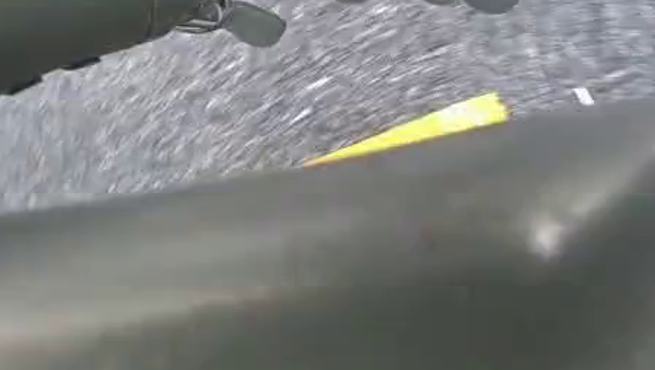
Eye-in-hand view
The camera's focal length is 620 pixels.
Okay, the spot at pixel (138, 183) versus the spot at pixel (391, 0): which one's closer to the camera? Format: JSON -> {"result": "spot at pixel (391, 0)"}
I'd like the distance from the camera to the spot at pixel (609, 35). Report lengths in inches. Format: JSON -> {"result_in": 21}
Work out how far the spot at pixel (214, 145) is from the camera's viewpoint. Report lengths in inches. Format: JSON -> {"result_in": 27}
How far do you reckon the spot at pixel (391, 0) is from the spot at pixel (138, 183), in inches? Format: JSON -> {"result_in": 14}
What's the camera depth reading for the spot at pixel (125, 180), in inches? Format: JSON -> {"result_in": 29}
